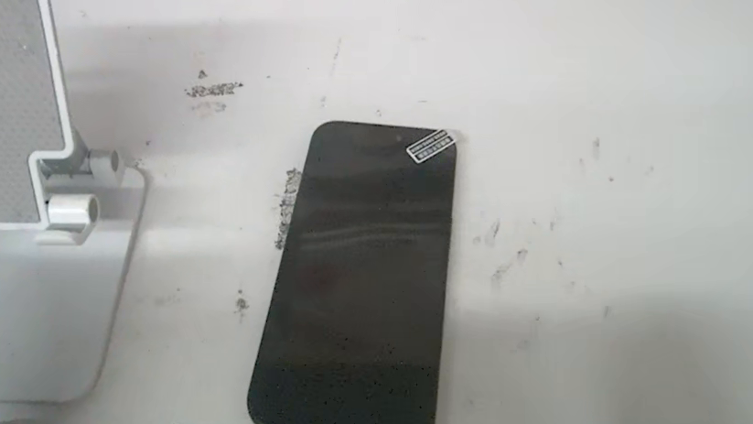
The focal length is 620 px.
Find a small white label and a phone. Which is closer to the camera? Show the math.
Small white label: at (435, 139), depth ≈ 30.0 cm
Phone: at (344, 380), depth ≈ 23.8 cm
Depths: 23.8 < 30.0
Answer: phone
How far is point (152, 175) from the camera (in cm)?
31.1
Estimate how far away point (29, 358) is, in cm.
25.0
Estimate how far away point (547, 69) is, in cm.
34.0
